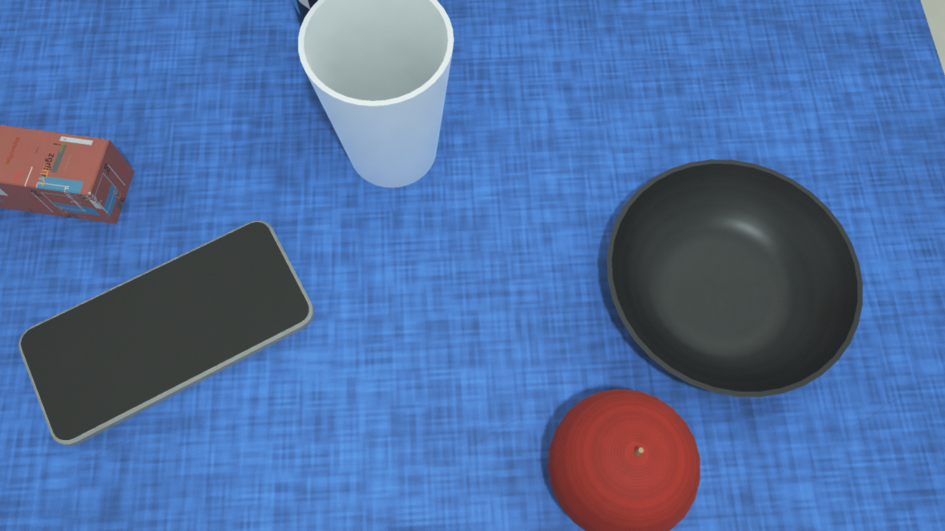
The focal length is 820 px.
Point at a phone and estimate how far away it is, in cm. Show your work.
Position in the image: (163, 332)
Edge pixels: (36, 394), (291, 267)
Apparent size = sqrt((291 - 36)^2 + (394 - 267)^2) = 285 px
Actual size: about 16.0 cm
Distance = focal length * actual size / apparent size = 820 * 16.0 / 285 = 46.0 cm
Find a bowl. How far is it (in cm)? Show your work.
Position in the image: (734, 278)
Edge pixels: (625, 203), (843, 353)
Apparent size = sqrt((843 - 625)^2 + (353 - 203)^2) = 265 px
Actual size: about 14.8 cm
Distance = focal length * actual size / apparent size = 820 * 14.8 / 265 = 45.8 cm
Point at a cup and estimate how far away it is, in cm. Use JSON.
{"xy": [381, 69], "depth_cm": 50.8}
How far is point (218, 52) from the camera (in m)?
0.566
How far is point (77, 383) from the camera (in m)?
0.470
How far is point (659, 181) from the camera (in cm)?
49.6
